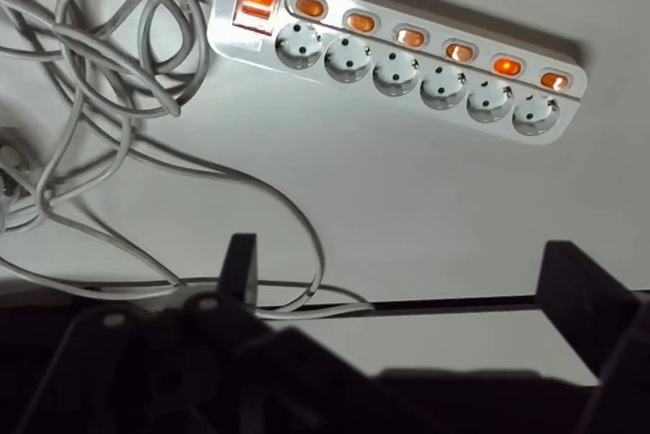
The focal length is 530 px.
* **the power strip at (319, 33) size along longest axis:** 0.315 metres
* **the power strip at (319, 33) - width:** 0.078 metres
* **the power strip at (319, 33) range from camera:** 0.428 metres
